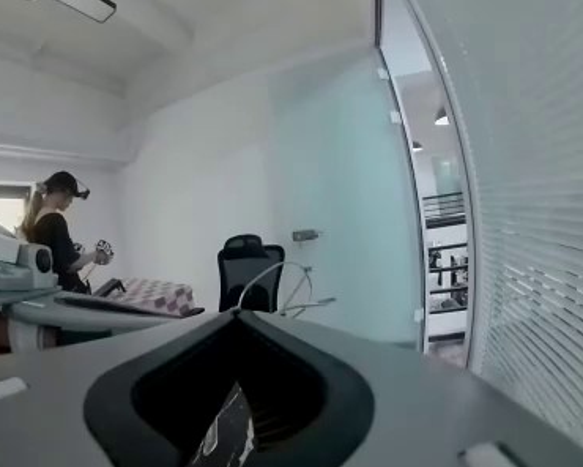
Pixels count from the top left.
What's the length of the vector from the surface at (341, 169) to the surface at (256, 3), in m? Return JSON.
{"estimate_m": 1.93}
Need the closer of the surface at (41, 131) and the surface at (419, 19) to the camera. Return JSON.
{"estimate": "surface at (419, 19)"}
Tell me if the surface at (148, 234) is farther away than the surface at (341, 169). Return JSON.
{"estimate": true}
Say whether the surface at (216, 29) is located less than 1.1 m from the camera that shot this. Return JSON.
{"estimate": false}
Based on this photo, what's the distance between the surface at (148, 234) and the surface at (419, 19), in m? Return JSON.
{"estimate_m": 2.81}
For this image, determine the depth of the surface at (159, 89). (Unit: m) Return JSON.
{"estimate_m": 2.12}
